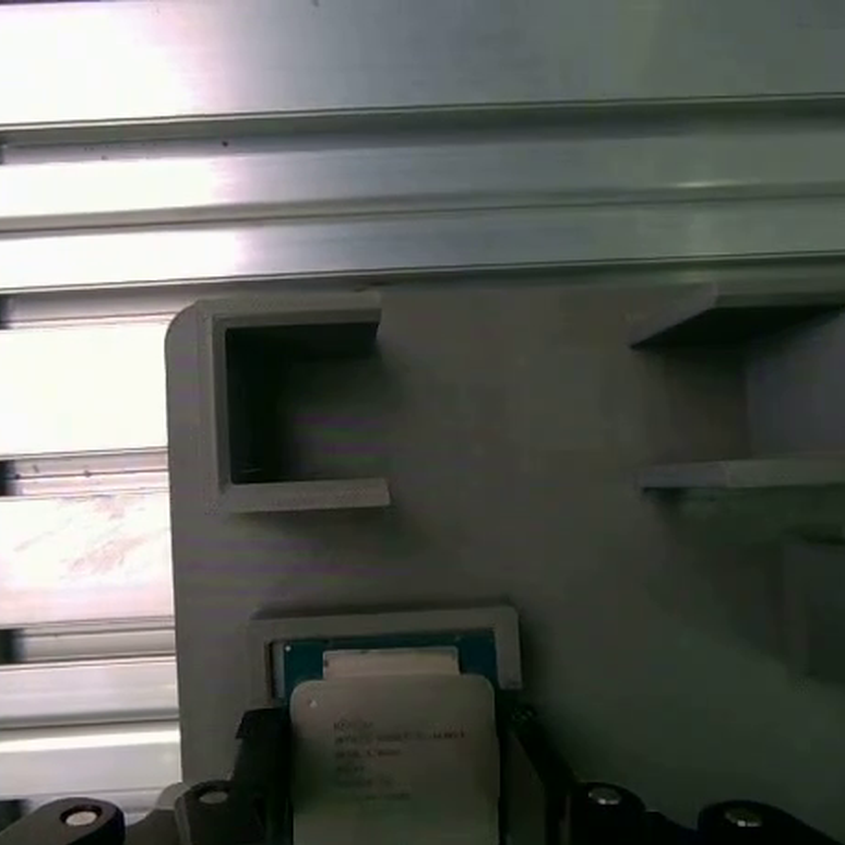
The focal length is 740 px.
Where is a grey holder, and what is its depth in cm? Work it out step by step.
Pixel: (818, 388)
Opposite edges: (761, 292), (771, 486)
Apparent span = sqrt((771 - 761)^2 + (486 - 292)^2) = 194 px
Real span: about 3.6 cm
Depth = focal length * real span / apparent span = 740 * 3.6 / 194 = 13.7 cm
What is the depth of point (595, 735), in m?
0.17
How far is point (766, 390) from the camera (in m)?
0.16
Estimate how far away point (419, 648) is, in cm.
15.5
